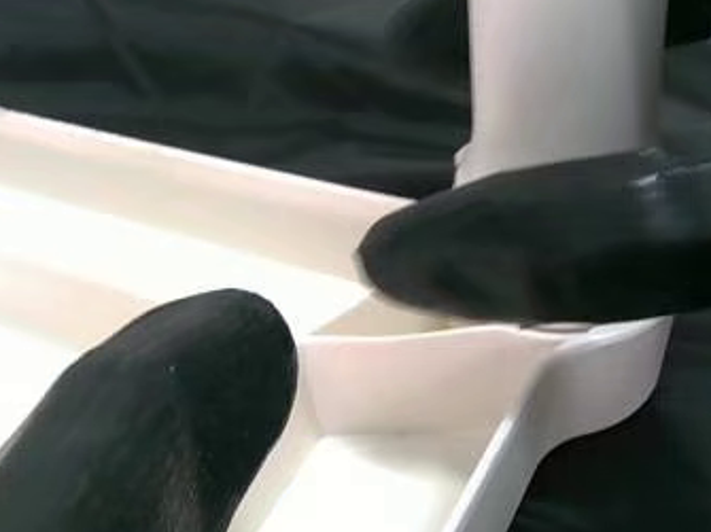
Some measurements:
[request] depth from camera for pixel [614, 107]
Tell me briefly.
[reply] Roughly 181 mm from the viewpoint.
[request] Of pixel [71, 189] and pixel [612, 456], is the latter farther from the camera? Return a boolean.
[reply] false
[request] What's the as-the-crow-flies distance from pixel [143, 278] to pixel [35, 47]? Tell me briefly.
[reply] Estimated: 150 mm.
